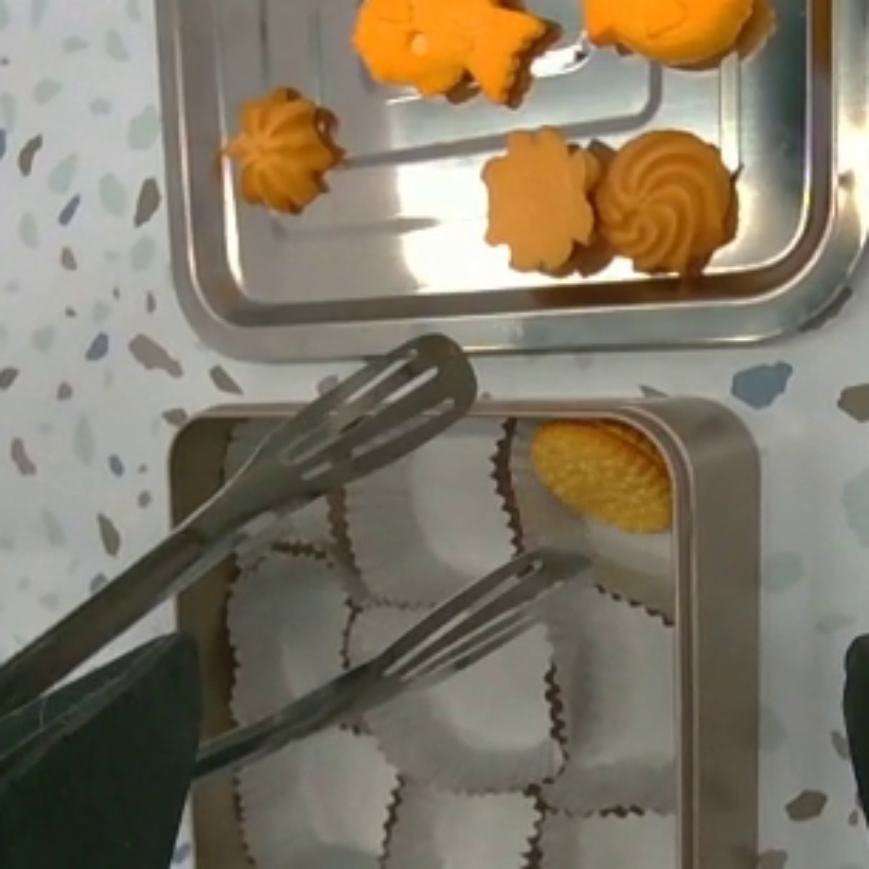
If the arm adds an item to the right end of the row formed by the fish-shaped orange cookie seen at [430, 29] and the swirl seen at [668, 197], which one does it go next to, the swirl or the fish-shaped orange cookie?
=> the swirl
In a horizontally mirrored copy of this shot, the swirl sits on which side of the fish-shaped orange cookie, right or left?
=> left
